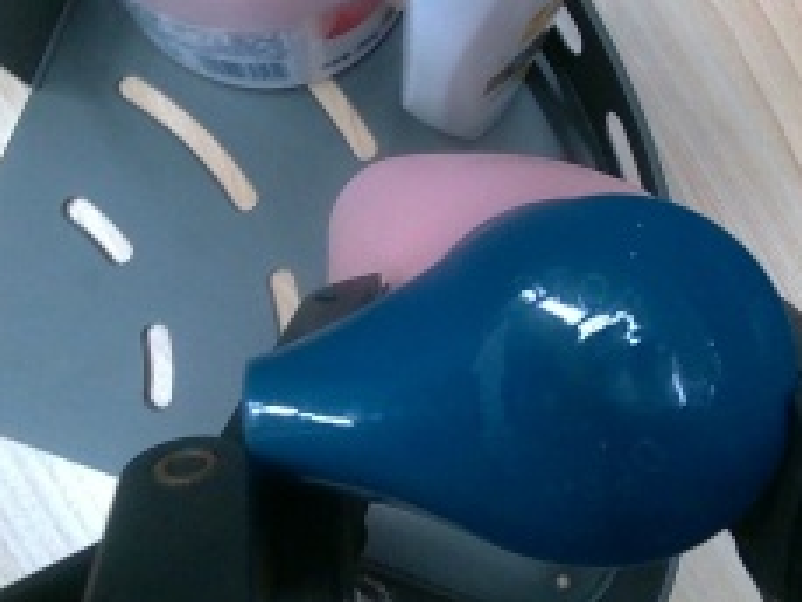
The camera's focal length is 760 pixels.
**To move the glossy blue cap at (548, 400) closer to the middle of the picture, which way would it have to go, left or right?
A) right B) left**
B)

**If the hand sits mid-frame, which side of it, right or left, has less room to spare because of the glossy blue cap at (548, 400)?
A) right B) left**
A)

